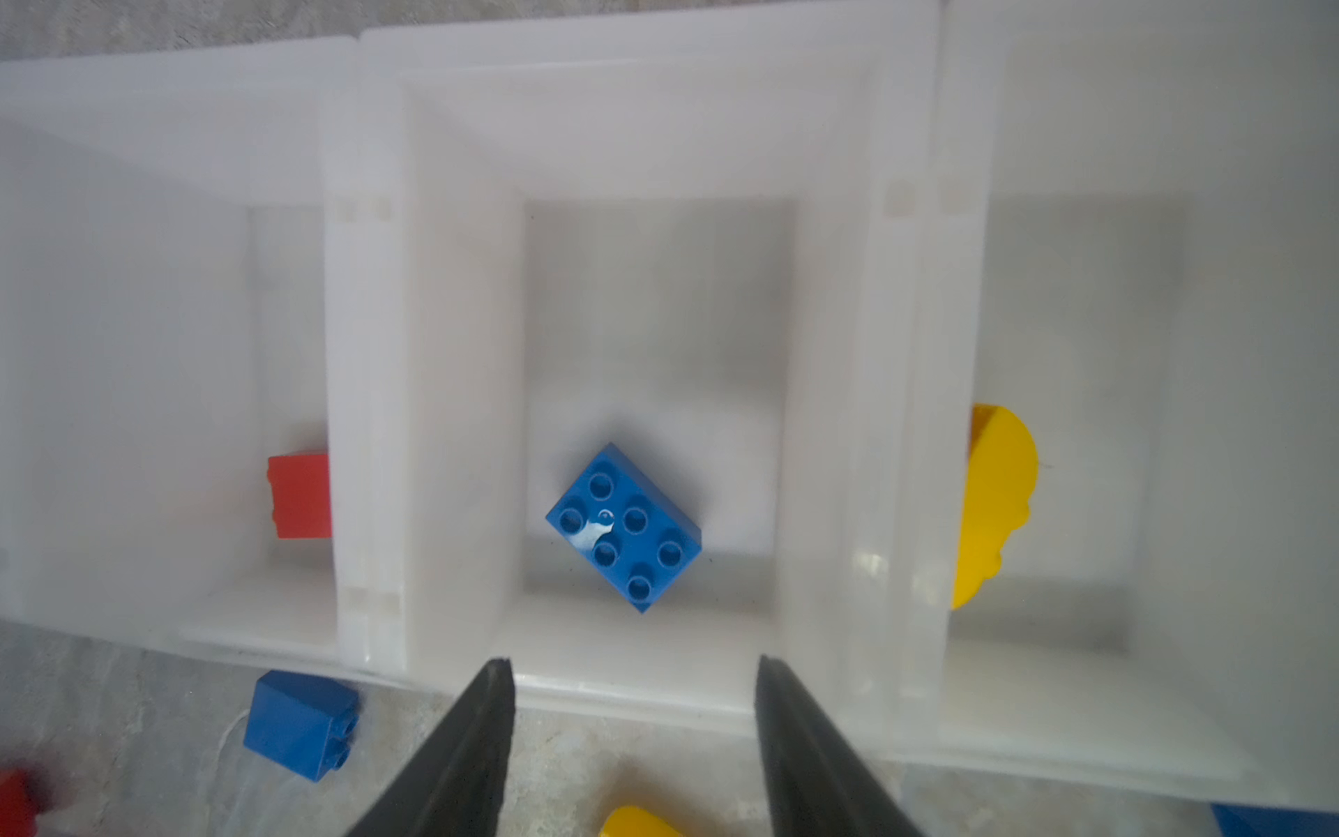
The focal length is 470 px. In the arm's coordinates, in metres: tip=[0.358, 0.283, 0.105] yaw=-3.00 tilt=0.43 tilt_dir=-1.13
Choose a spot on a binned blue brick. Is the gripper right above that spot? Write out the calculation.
Binned blue brick: pixel (623, 526)
Where the gripper would land: (675, 564)
Offset right in the image ≈ -0.017 m
Offset up in the image ≈ 0.013 m
Image right, in the arm's axes = (cos(yaw), sin(yaw)) = (cos(-3.00), sin(-3.00)) = (-0.990, -0.141)
Image up, in the arm's axes = (-sin(yaw), cos(yaw)) = (0.141, -0.990)
Move = offset right × image right + offset up × image up = -0.017 × (-0.990, -0.141) + 0.013 × (0.141, -0.990) = (0.019, -0.010) m
Target = tip + move = (0.358, 0.283) + (0.019, -0.010) = (0.377, 0.273) m
Distance to move = √(0.019² + (-0.010)²) = 0.021 m
Lined up (within 0.02 m)? 0.021 ≥ 0.02, so no
